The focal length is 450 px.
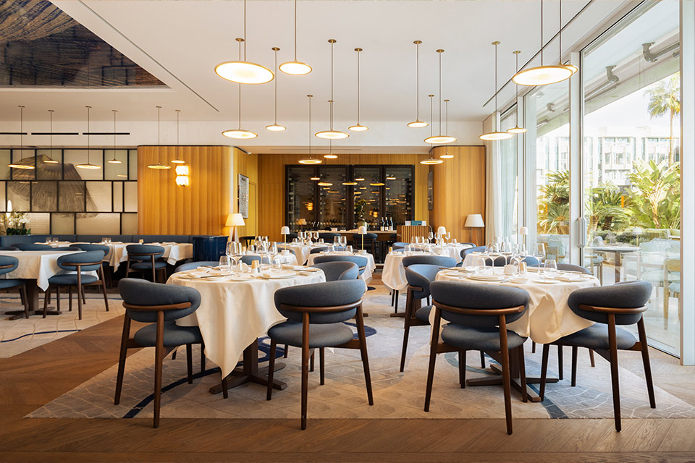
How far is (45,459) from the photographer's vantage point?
2.46 metres

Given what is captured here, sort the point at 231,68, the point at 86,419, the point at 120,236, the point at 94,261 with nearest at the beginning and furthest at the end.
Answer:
the point at 86,419, the point at 231,68, the point at 94,261, the point at 120,236

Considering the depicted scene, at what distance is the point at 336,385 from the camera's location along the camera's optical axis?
3553 millimetres

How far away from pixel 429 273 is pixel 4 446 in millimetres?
3339

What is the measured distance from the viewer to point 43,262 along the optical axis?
609 cm

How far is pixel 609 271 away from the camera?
5504 millimetres

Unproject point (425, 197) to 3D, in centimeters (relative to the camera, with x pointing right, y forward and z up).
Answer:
(263, 1533, 114)

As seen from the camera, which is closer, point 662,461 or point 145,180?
point 662,461

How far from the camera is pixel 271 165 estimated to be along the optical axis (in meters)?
15.3

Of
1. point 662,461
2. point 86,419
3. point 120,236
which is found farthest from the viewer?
point 120,236

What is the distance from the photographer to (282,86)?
8289mm

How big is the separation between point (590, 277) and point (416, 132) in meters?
8.26

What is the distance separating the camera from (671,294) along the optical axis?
176 inches

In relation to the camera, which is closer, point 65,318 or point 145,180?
point 65,318

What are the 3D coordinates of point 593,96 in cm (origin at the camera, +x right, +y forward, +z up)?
(317, 585, 174)

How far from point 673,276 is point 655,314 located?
1.64ft

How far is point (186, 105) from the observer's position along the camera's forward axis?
973cm

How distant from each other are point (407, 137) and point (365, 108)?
5.64ft

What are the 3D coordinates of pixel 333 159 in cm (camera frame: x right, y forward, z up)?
(-48, 1530, 243)

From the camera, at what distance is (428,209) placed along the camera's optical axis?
12773mm

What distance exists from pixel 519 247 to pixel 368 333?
193 centimetres

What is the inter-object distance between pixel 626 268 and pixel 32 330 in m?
6.98
